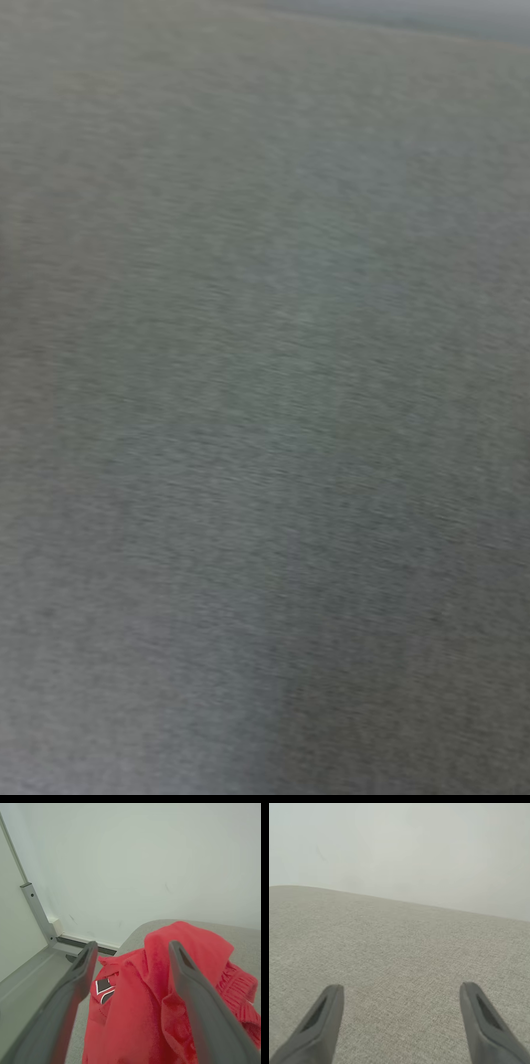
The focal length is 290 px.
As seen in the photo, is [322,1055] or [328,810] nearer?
[322,1055]

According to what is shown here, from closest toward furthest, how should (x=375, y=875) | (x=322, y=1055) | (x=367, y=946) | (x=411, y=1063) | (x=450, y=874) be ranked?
(x=322, y=1055) → (x=411, y=1063) → (x=367, y=946) → (x=450, y=874) → (x=375, y=875)

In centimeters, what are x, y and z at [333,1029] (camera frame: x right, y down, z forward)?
(-2.3, 3.2, 9.6)

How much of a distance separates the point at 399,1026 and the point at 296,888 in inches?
15.98

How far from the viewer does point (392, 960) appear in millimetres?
245

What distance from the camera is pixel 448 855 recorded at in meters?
0.536

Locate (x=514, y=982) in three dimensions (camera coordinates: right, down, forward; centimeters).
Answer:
(8.2, 3.4, 19.9)

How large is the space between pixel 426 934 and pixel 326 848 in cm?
50.1

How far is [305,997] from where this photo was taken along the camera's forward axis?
0.690 feet

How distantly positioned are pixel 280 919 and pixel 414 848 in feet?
0.989

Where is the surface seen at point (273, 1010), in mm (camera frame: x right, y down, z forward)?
(-88, 54, 201)

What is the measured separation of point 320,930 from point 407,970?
0.444 feet

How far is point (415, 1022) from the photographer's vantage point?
0.173 m

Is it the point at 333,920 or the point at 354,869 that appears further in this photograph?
the point at 354,869

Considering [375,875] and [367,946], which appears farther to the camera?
[375,875]

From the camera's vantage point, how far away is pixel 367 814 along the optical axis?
0.609m

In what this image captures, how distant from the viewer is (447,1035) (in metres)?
0.159

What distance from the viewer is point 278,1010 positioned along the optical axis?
200mm

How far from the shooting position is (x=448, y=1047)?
0.152 meters

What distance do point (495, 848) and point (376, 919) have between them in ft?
0.848

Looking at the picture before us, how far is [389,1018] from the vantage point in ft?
0.587

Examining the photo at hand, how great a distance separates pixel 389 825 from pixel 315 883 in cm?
28.6

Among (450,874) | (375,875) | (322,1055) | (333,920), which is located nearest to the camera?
(322,1055)
